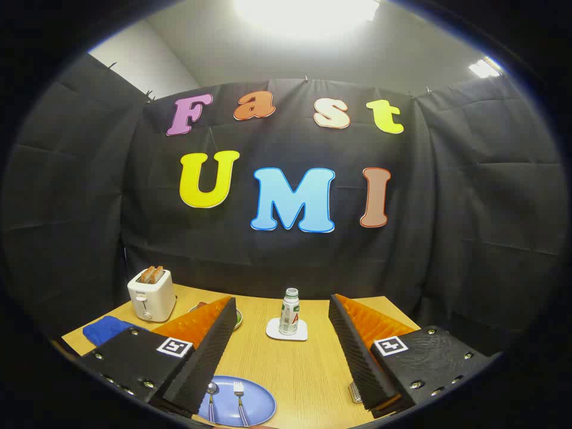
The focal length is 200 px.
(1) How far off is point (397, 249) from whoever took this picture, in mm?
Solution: Around 807 millimetres.
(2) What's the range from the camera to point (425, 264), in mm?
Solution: 778 millimetres, roughly.
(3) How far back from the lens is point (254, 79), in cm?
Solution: Roughly 100.0 centimetres.
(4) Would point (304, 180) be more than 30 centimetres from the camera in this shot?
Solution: Yes.
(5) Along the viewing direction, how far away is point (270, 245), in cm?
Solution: Somewhere near 84.7 centimetres.
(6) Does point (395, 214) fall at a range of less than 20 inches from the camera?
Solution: No.
